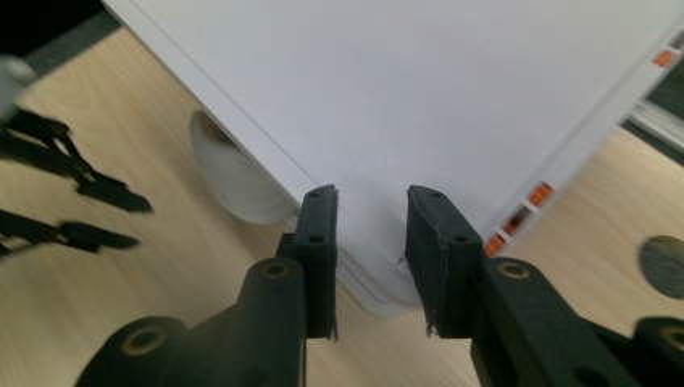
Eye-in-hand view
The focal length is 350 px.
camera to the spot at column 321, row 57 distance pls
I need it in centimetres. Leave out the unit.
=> 15.1
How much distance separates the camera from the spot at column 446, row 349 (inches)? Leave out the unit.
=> 10.3
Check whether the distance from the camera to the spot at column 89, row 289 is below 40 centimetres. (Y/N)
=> Y.
